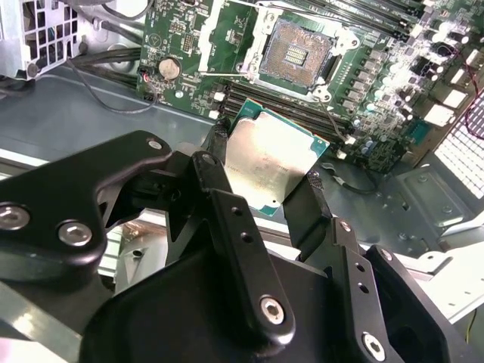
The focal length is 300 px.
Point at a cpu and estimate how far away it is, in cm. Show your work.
Pixel: (270, 162)
Edges: (229, 138), (300, 181)
Size in pixels = sqrt((300 - 229)**2 + (181 - 138)**2) = 83 px
Real size ~ 4.2 cm
Depth = focal length * real size / size in pixels = 300 * 4.2 / 83 = 15.2 cm
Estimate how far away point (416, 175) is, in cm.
29.2
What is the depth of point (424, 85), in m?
0.298
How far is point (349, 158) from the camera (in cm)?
35.1
